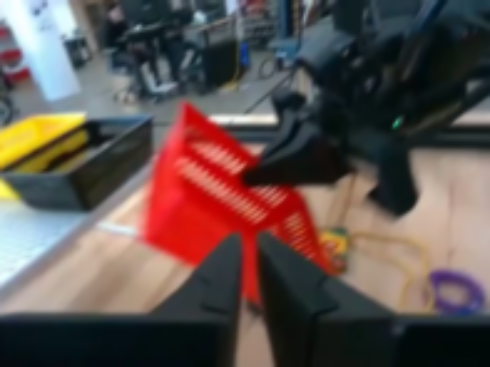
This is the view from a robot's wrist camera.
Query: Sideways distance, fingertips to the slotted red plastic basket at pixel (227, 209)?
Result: 0.4 centimeters to the left
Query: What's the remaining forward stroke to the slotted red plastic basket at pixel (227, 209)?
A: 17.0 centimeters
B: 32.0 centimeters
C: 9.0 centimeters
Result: A
